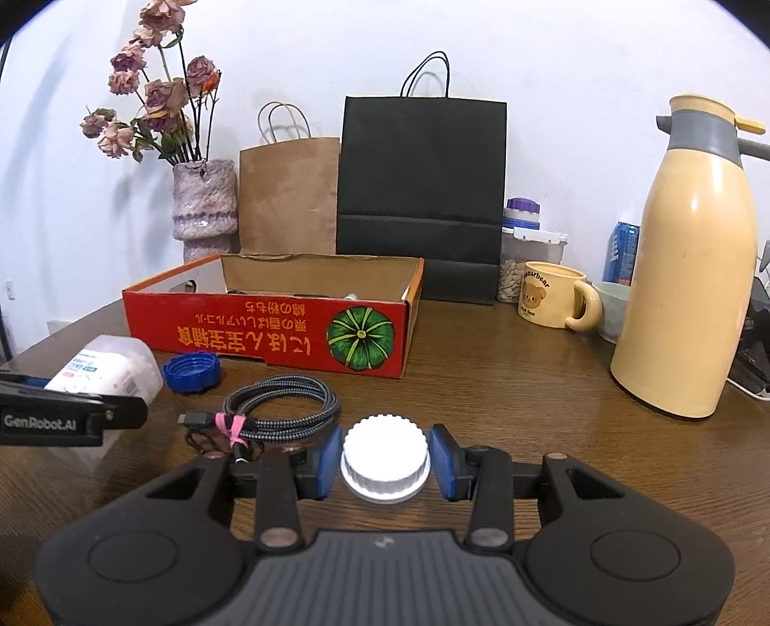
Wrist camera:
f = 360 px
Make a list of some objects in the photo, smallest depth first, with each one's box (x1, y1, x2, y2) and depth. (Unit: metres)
blue plastic cap: [428, 428, 455, 499]; 0.111 m
clear plastic container: [46, 335, 163, 472]; 0.160 m
black braided cable: [223, 374, 340, 443]; 0.270 m
blue plastic cap: [163, 352, 221, 393]; 0.271 m
red cardboard box: [123, 255, 424, 378]; 0.297 m
yellow bear mug: [518, 261, 603, 331]; 0.447 m
black paper bag: [337, 52, 507, 303]; 0.491 m
clear plastic container: [498, 227, 568, 304]; 0.515 m
flower vase: [173, 159, 238, 263]; 0.552 m
brown paper bag: [239, 102, 340, 255]; 0.573 m

